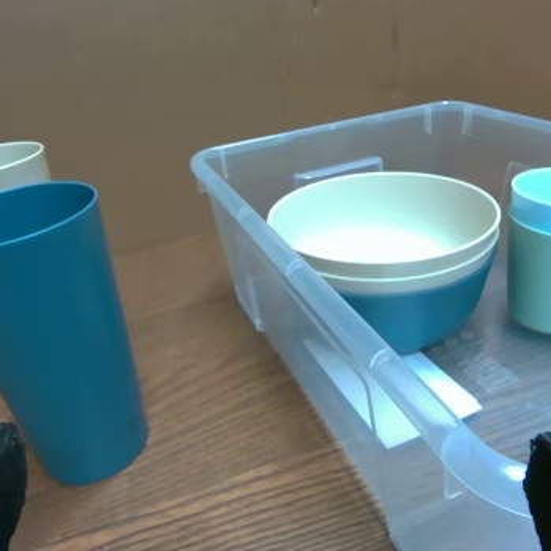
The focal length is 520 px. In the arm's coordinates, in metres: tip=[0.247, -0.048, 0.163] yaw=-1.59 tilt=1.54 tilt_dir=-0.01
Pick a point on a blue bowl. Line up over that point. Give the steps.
Blue bowl: pixel (412, 319)
Spot straight below the gripper: below the image
Error right in the image ≈ 0.075 m
Error up in the image ≈ 0.216 m
Image right, in the arm's axes = (cos(yaw), sin(yaw)) = (cos(-1.59), sin(-1.59)) = (-0.019, -1.000)
Image up, in the arm's axes = (-sin(yaw), cos(yaw)) = (1.000, -0.019)
Move = error right × image right + error up × image up = 0.075 × (-0.019, -1.000) + 0.216 × (1.000, -0.019) = (0.215, -0.079) m
New position = tip + move = (0.247, -0.048) + (0.215, -0.079) = (0.462, -0.127) m
Distance to move = √(0.215² + (-0.079)²) = 0.229 m
Lined up before moving (within 0.02 m)? 0.229 ≥ 0.02, so no
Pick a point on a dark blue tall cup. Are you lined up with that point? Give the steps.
Dark blue tall cup: pixel (13, 251)
Spot straight below the gripper: below the image
Error right in the image ≈ -0.122 m
Error up in the image ≈ 0.137 m
Image right, in the arm's axes = (cos(yaw), sin(yaw)) = (cos(-1.59), sin(-1.59)) = (-0.019, -1.000)
Image up, in the arm's axes = (-sin(yaw), cos(yaw)) = (1.000, -0.019)
Move = error right × image right + error up × image up = -0.122 × (-0.019, -1.000) + 0.137 × (1.000, -0.019) = (0.139, 0.119) m
New position = tip + move = (0.247, -0.048) + (0.139, 0.119) = (0.386, 0.071) m
Distance to move = √(0.139² + 0.119²) = 0.183 m
Lined up (within 0.02 m)? 0.183 ≥ 0.02, so no
